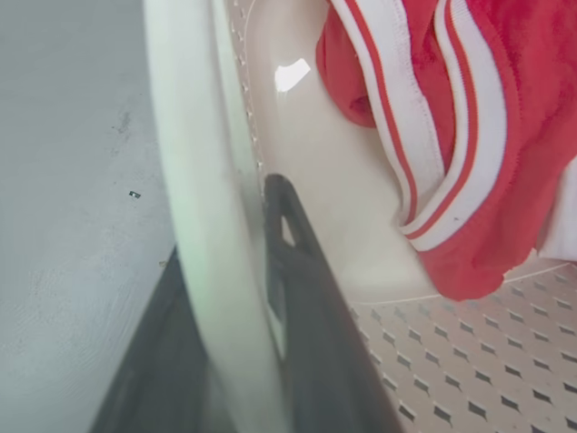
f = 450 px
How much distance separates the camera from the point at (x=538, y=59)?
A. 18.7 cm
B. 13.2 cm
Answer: A
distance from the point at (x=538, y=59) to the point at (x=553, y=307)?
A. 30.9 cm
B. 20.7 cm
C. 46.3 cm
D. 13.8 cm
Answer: D
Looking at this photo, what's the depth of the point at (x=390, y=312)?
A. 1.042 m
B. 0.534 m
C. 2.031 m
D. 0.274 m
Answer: D
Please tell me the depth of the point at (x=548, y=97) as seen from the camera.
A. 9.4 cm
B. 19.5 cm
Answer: B
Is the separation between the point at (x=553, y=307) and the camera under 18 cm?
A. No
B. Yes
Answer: A
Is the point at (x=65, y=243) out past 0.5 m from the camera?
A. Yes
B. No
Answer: B
